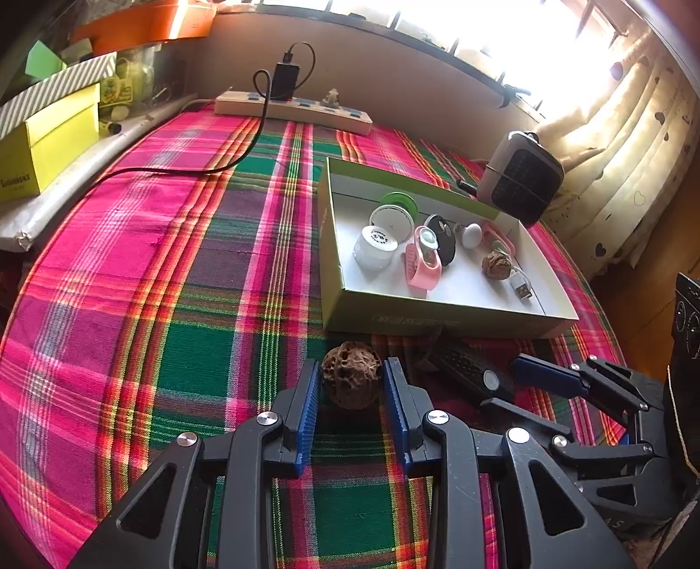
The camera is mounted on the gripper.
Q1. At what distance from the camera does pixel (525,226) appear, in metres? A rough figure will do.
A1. 0.33 metres or so.

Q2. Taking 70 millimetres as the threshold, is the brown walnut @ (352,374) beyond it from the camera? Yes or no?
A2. yes

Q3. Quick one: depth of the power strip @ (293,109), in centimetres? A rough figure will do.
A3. Roughly 33 centimetres.

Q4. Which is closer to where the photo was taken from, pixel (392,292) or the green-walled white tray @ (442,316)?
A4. It looks like the green-walled white tray @ (442,316) is nearer.

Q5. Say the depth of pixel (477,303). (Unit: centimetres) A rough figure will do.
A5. Maybe 20 centimetres.

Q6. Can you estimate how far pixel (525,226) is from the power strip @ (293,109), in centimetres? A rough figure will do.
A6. approx 39 centimetres

